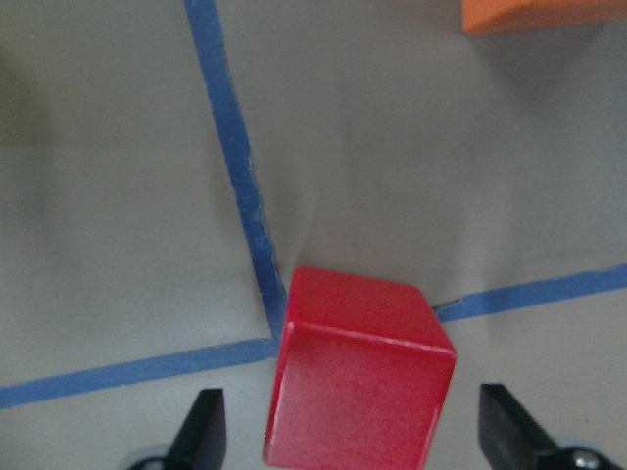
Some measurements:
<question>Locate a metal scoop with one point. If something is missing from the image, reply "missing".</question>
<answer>missing</answer>
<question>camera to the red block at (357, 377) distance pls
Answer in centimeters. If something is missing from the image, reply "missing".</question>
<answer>around 13 cm</answer>
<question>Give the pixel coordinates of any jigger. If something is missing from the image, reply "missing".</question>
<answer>missing</answer>
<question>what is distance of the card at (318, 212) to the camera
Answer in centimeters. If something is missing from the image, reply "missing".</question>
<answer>missing</answer>
